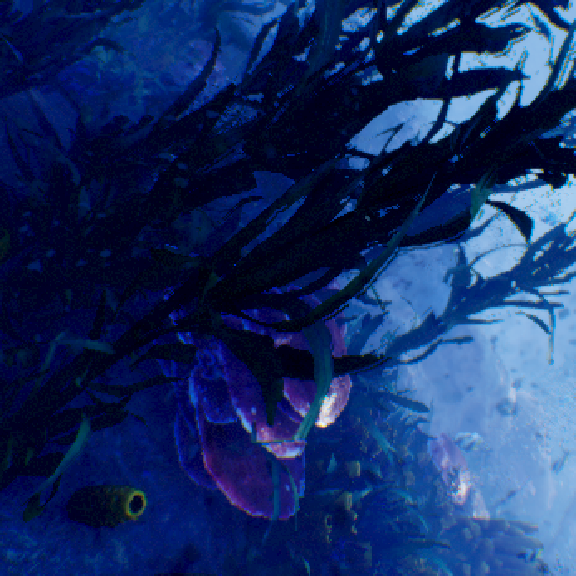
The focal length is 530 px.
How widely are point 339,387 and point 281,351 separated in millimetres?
1910

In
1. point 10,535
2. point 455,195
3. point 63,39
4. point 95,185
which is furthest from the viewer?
point 455,195

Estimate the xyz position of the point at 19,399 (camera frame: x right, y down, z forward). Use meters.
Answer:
(-1.50, 0.58, 3.49)

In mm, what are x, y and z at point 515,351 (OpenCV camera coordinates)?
(12338, 3285, 28150)

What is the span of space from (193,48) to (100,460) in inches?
251

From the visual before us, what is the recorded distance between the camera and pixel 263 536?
14.0 ft

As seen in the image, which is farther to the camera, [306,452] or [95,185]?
[306,452]

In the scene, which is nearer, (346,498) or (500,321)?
(346,498)

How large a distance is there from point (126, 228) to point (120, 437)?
4.73ft

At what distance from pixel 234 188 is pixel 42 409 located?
1378mm

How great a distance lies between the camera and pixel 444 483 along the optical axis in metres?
7.96

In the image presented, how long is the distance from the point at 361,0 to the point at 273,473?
3161 millimetres

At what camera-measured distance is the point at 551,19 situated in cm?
217

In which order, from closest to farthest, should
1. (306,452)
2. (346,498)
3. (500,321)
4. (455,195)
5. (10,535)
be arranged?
(10,535) < (346,498) < (455,195) < (306,452) < (500,321)

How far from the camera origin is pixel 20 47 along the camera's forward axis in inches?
144

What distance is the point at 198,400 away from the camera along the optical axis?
3.76 meters

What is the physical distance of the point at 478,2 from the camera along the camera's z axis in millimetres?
2147

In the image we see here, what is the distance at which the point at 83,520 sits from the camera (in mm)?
3368

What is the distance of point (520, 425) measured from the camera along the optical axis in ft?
49.7

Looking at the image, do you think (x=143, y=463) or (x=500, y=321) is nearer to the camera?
(x=143, y=463)

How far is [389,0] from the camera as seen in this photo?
9.58 ft

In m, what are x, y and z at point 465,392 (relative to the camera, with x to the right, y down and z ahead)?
(4.46, 2.50, 13.29)

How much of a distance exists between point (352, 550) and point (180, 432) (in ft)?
6.20
